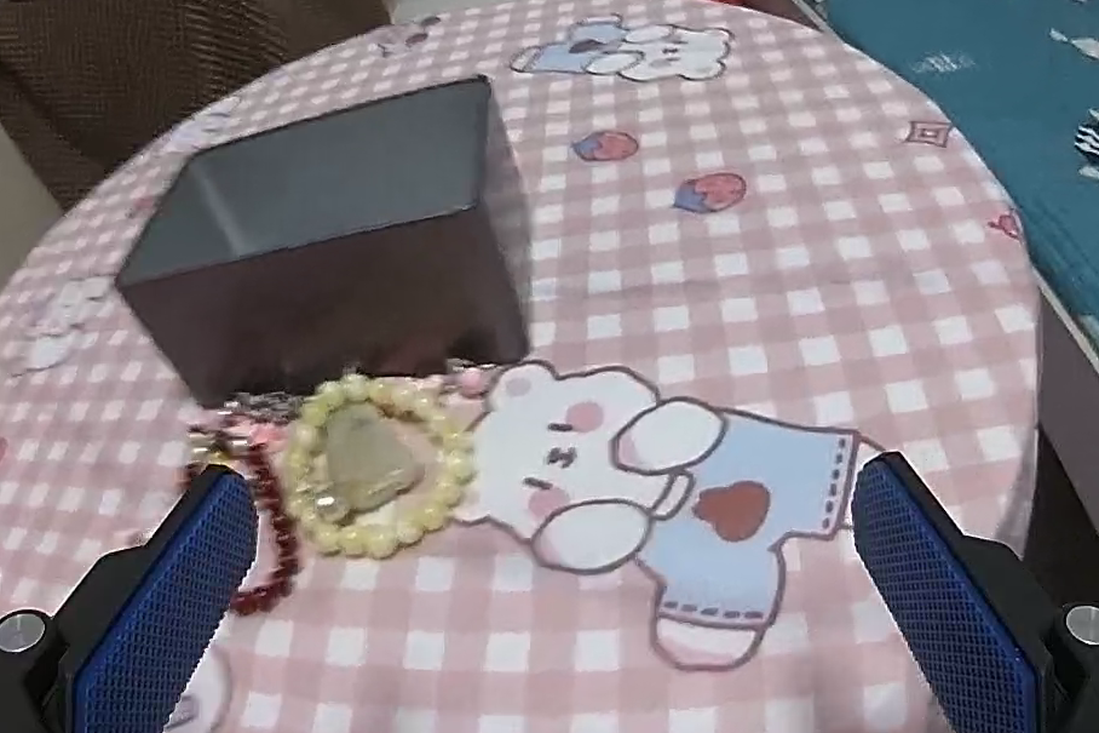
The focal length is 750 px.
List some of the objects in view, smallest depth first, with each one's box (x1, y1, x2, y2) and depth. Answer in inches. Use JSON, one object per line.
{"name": "dark brown box", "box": [116, 78, 529, 406], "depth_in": 9.0}
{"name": "dark red bead bracelet", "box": [206, 433, 303, 617], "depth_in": 9.9}

